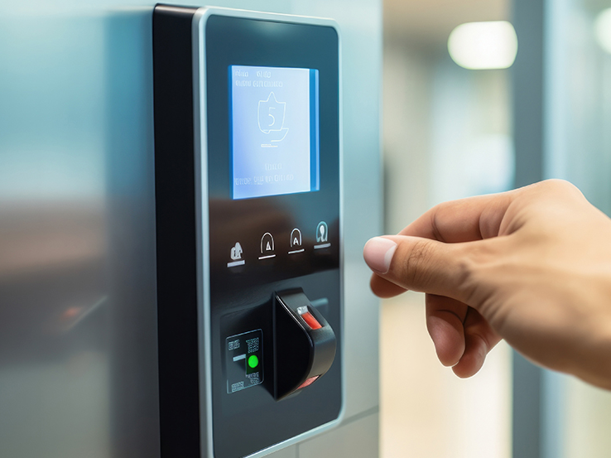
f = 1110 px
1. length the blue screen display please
5.4 centimetres
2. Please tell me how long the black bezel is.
18.1 centimetres
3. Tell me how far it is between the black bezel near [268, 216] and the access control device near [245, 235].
1.7 centimetres
